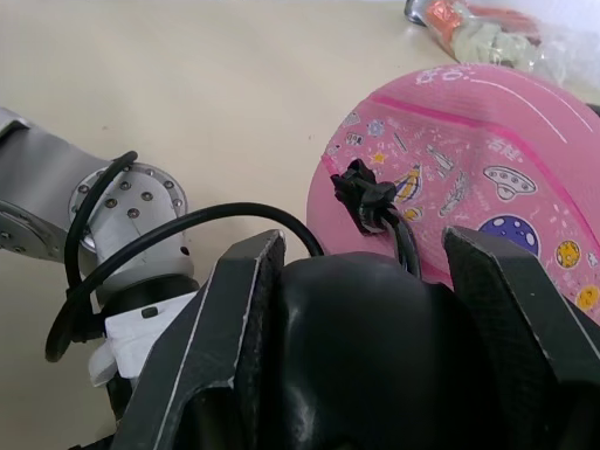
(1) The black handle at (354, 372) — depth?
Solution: Maybe 6.7 centimetres.
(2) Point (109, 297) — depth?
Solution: Maybe 22.0 centimetres.
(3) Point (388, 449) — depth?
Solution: Maybe 6.2 centimetres.
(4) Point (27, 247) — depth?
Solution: Maybe 24.9 centimetres.
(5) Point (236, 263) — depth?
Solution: Maybe 7.7 centimetres.
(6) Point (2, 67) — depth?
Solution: Maybe 50.6 centimetres.
